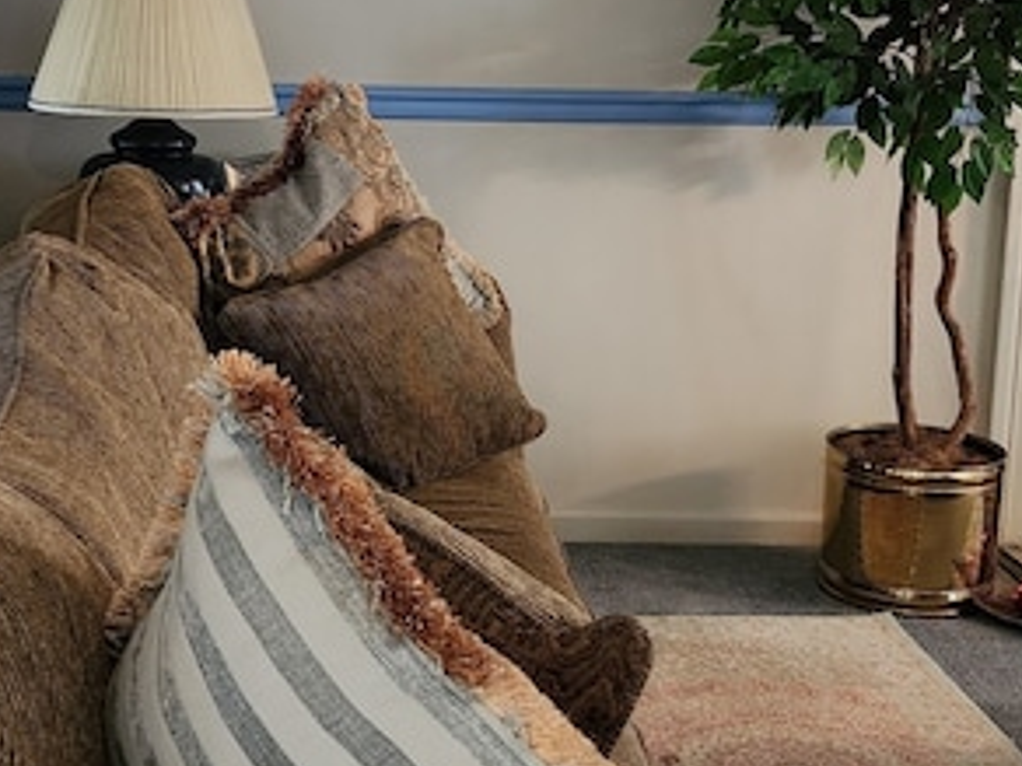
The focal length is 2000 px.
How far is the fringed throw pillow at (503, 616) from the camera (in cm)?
135.8
